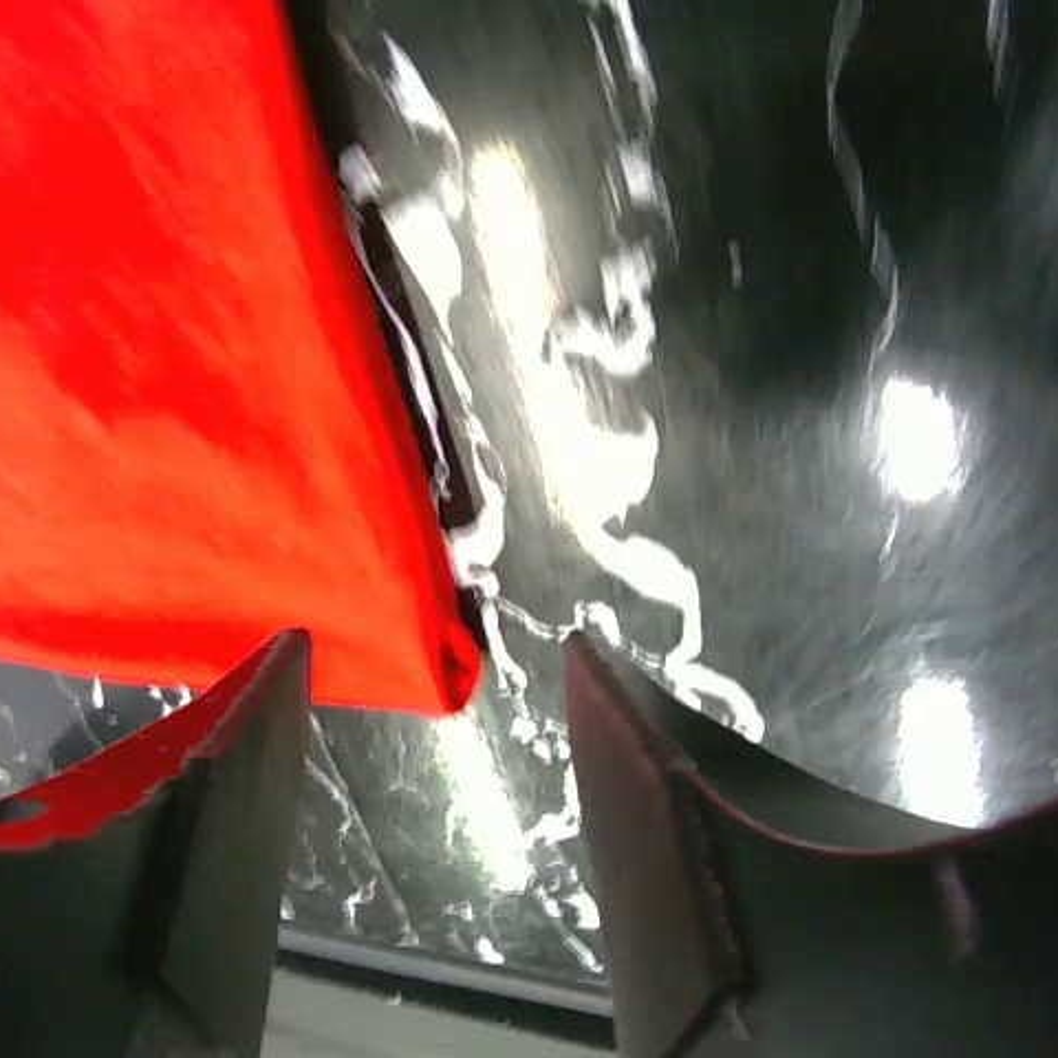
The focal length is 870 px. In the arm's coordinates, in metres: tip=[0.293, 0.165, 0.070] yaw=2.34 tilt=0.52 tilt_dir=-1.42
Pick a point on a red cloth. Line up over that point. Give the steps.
Red cloth: at (62, 369)
Spot straight below the gripper: (554, 484)
Error right in the picture ≈ -0.116 m
Error up in the picture ≈ 0.019 m
Picture right, in the arm's axes = (cos(yaw), sin(yaw)) = (cos(2.34), sin(2.34)) = (-0.696, 0.718)
Picture up, in the arm's axes = (-sin(yaw), cos(yaw)) = (-0.718, -0.696)
Move = error right × picture right + error up × picture up = -0.116 × (-0.696, 0.718) + 0.019 × (-0.718, -0.696) = (0.067, -0.097) m
New position = tip + move = (0.293, 0.165) + (0.067, -0.097) = (0.360, 0.068) m
Length of the move = √(0.067² + (-0.097)²) = 0.118 m
Already lined up (within 0.02 m)? 0.118 ≥ 0.02, so no
